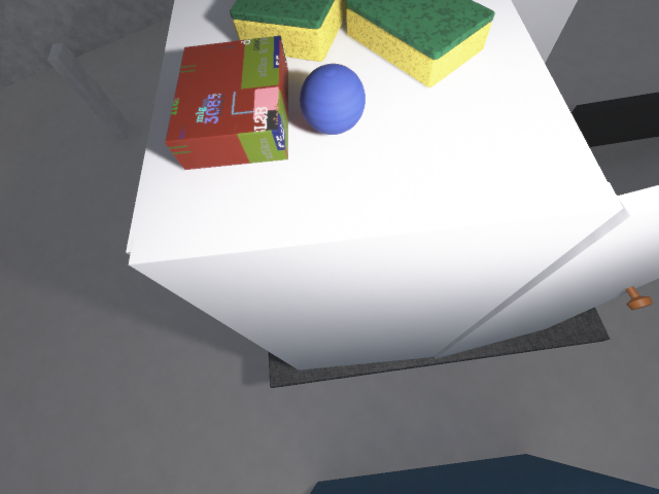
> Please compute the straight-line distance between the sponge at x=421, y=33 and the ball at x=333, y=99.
The distance of the sponge at x=421, y=33 from the ball at x=333, y=99 is about 88 mm.
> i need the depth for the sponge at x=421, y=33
The camera is separated from the sponge at x=421, y=33 by 235 mm.
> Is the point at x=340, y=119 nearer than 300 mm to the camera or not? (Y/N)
Y
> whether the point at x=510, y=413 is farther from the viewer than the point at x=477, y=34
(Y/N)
Y
